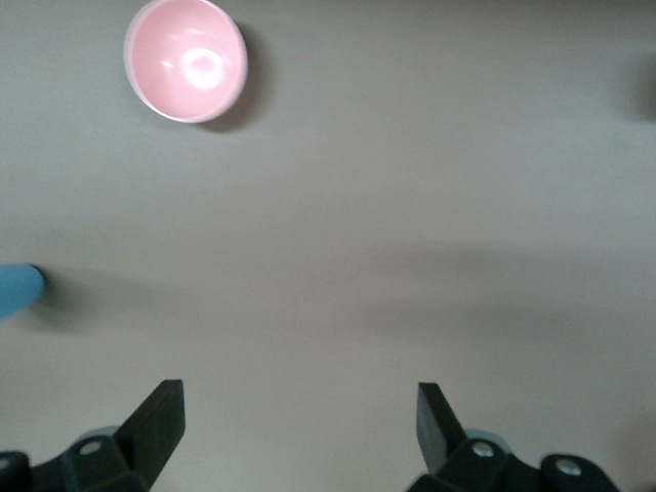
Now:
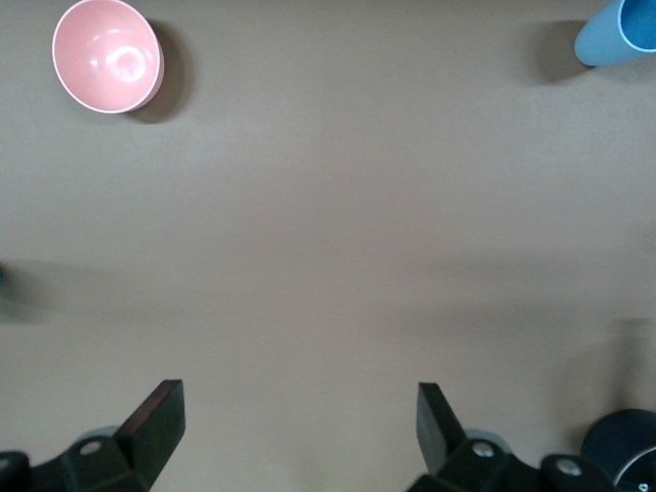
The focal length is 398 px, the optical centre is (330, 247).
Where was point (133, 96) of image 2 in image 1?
[208, 105]
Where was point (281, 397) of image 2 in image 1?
[332, 430]
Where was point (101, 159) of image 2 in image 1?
[163, 167]
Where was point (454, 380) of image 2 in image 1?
[518, 426]
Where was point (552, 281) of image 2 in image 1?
[636, 331]
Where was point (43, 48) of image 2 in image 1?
[112, 45]
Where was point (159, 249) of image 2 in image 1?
[216, 267]
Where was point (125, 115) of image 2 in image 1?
[197, 124]
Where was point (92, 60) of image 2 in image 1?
[166, 62]
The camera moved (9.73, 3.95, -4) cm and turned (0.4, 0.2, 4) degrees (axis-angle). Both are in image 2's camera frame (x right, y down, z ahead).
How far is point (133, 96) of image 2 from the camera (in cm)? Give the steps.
In image 1: (208, 105)
Lens distortion: small
With the camera's turn undone = (208, 105) rotated by (-0.4, -0.2, -4) degrees = (197, 117)
Parallax in x = 197 - 133 = 64 px
Pixels from centre = 197 - 330 = -133 px
Depth = (focal length × move right - pixels from centre × move ahead) / parallax = (398 × 9.73 - (-133) × (-4)) / 64 = (3872.54 - 532) / 64 = 3340.54 / 64 = 52.2 cm
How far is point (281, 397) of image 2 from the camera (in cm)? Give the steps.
In image 1: (332, 430)
Lens distortion: small
With the camera's turn undone = (332, 430) rotated by (-0.4, -0.2, -4) degrees = (344, 433)
Parallax in x = 344 - 281 = 63 px
Pixels from centre = 344 - 330 = 14 px
Depth = (focal length × move right - pixels from centre × move ahead) / parallax = (398 × 9.73 - 14 × (-4)) / 63 = (3872.54 - (-56)) / 63 = 3928.54 / 63 = 62.4 cm
